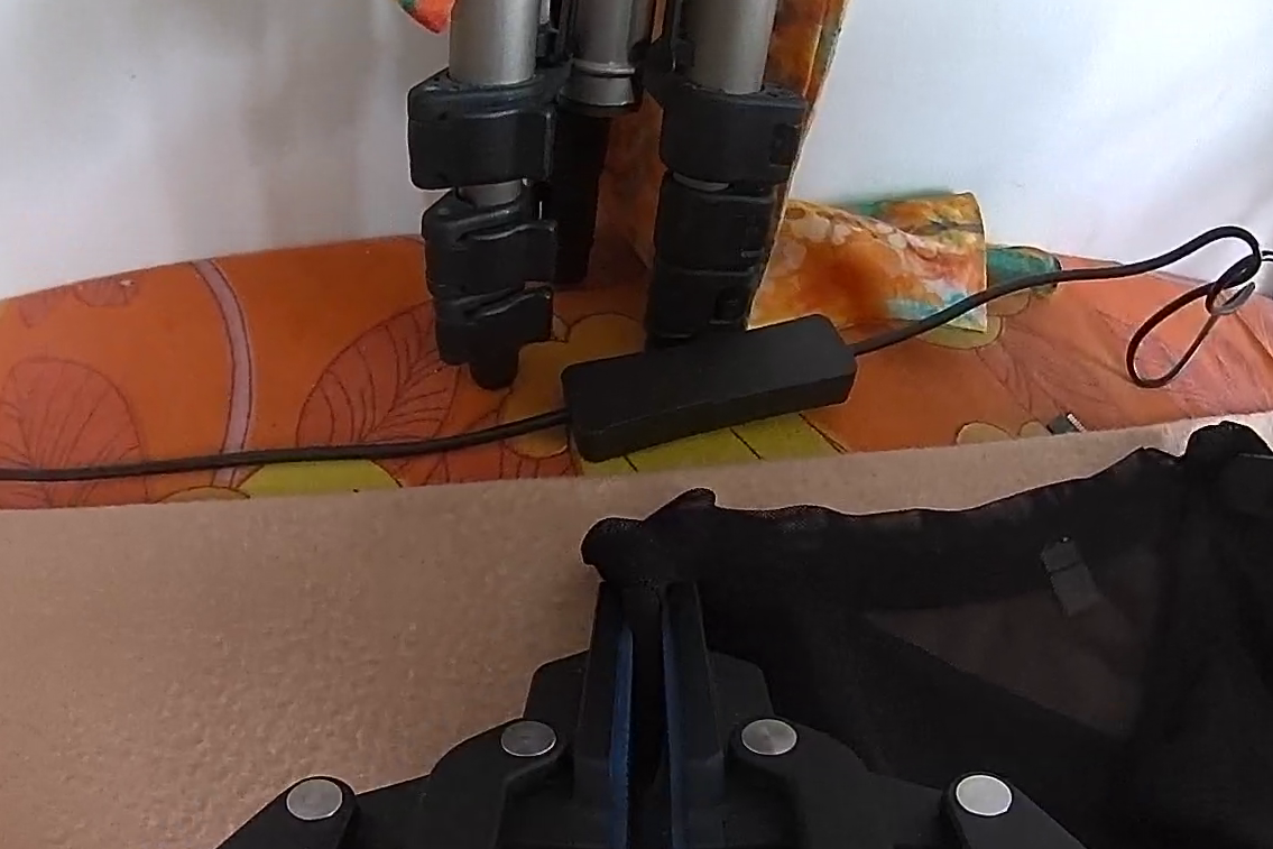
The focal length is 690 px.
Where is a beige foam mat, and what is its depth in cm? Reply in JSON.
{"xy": [156, 690], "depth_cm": 10.5}
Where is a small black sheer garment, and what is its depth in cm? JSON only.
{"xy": [1053, 690], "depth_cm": 11.6}
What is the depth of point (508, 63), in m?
0.108
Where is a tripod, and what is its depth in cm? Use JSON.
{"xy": [549, 129], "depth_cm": 12.0}
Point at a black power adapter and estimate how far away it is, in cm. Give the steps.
Pixel: (711, 387)
Edge pixels: (698, 339), (719, 428)
Size in the image = sqrt((719 - 698)^2 + (428 - 339)^2) = 91 px
Physical size: about 2.2 cm
Distance from the camera = focal length * physical size / size in the image = 690 * 2.2 / 91 = 16.7 cm
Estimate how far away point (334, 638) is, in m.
0.120
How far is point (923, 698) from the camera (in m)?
0.107
